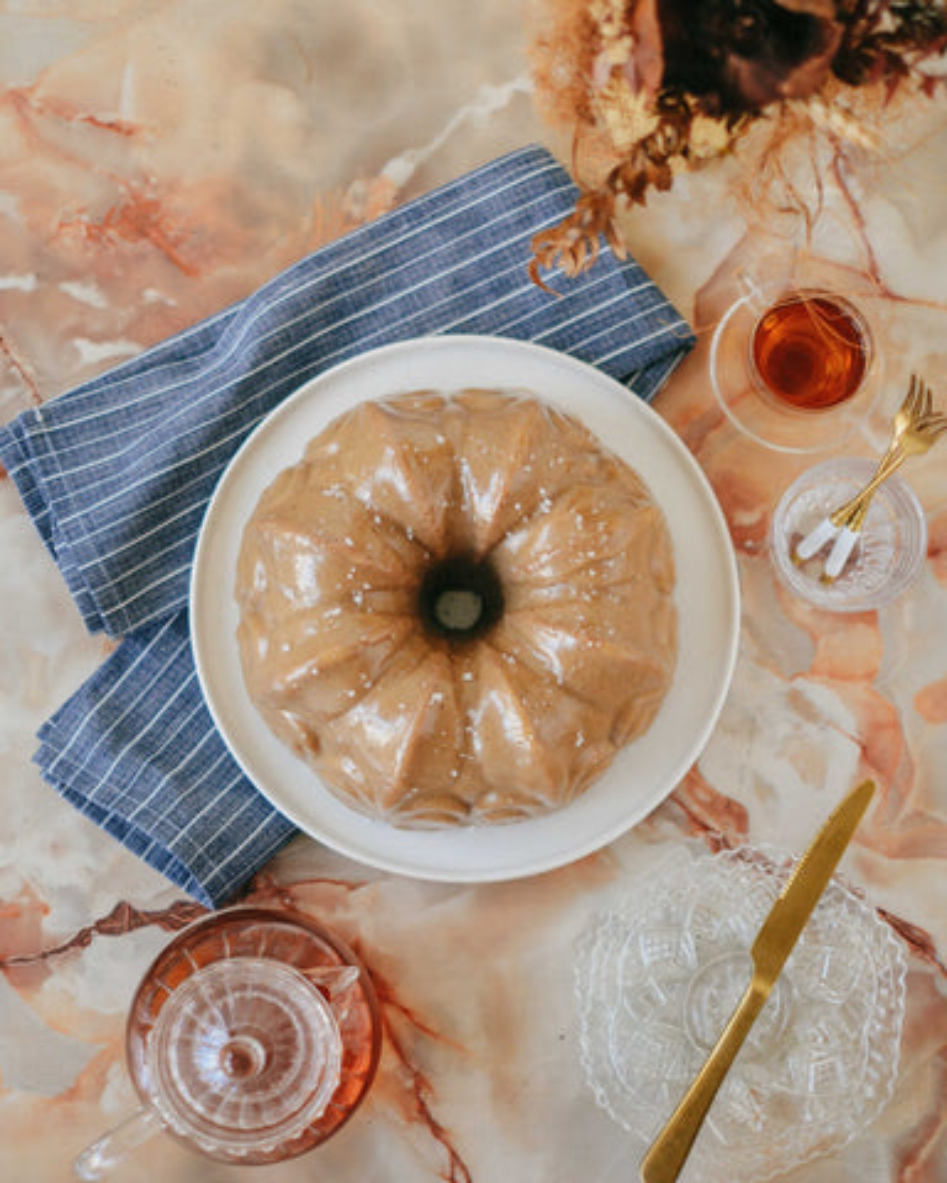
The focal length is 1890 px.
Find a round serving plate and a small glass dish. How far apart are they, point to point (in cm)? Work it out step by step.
Round serving plate: pixel (694, 612), depth ≈ 104.2 cm
Small glass dish: pixel (874, 548), depth ≈ 110.0 cm
Difference across the image ≈ 11.8 cm
Depth difference = 110.0 - 104.2 = 5.8 cm
Distance = √(difference across the image² + depth difference²) = √(11.8² + 5.8²) = 13.1 cm
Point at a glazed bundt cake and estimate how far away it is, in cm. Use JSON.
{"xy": [455, 607], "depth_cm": 97.6}
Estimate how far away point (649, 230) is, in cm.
110.3
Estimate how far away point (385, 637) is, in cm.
94.0
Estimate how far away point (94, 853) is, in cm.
110.8
